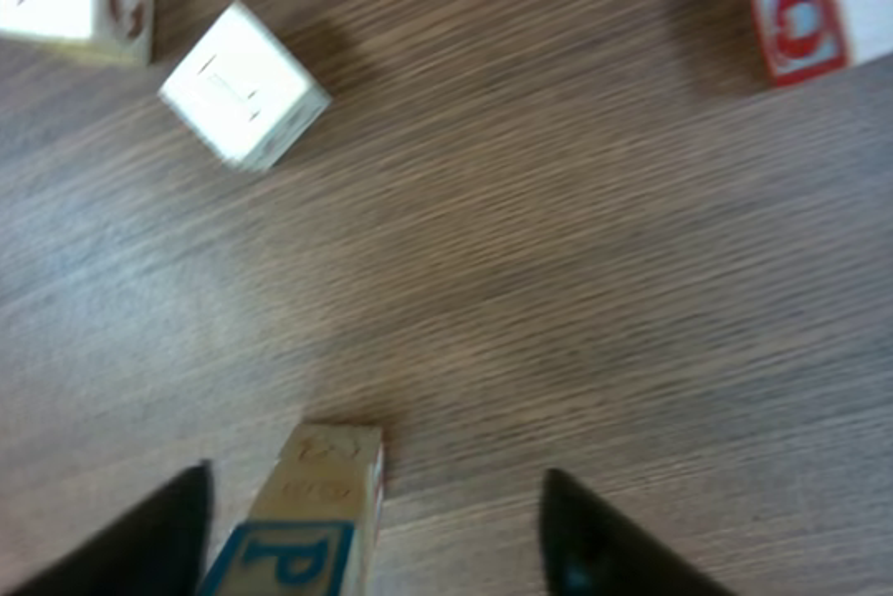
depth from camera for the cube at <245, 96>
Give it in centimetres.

14.2 centimetres.

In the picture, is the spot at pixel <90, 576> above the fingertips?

No.

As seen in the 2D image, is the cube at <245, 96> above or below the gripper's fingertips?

Above.

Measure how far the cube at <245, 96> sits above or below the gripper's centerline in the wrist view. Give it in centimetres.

Up 6.0 centimetres.

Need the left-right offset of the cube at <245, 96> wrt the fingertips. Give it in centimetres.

Left 3.5 centimetres.

